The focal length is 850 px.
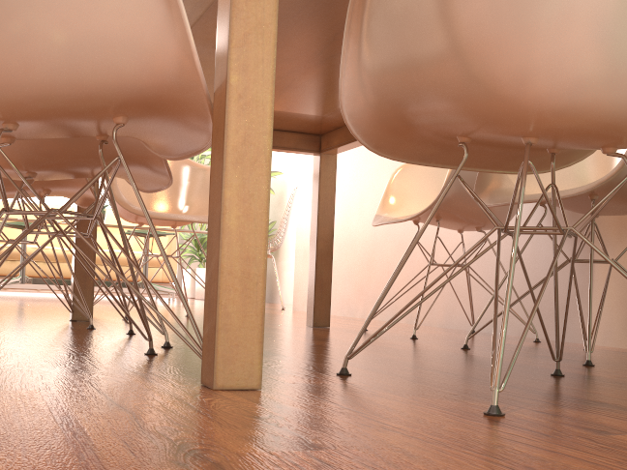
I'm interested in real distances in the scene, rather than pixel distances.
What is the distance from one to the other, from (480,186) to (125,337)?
44.4 inches

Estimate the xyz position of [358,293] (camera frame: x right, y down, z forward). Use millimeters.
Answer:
(258, 338, 4912)

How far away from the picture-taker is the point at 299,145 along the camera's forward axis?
136 inches

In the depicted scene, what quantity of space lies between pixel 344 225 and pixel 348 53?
3657 mm

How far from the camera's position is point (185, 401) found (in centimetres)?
112

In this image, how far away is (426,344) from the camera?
261 cm

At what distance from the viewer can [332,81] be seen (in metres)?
2.60

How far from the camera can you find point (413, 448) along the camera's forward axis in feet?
2.81

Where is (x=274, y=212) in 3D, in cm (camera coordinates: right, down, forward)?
(-40, -23, 861)

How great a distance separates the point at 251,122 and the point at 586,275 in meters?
2.12

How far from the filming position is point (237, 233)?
1.28m

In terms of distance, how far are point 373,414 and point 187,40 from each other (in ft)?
2.13

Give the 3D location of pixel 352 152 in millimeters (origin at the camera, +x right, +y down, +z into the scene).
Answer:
(233, -491, 5116)

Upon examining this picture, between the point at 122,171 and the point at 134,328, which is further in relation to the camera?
the point at 134,328

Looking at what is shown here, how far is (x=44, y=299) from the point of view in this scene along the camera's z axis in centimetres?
599

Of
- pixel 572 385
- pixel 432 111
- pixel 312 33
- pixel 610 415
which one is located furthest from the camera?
pixel 312 33

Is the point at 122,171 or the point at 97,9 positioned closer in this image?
the point at 97,9

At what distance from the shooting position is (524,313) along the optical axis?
342 cm

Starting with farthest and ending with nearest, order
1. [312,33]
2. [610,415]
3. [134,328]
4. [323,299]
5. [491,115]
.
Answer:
1. [323,299]
2. [134,328]
3. [312,33]
4. [491,115]
5. [610,415]

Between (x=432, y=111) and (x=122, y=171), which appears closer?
(x=432, y=111)

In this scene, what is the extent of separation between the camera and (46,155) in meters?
2.02

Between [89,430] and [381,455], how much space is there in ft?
0.99

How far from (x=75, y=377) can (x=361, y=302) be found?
11.8 ft
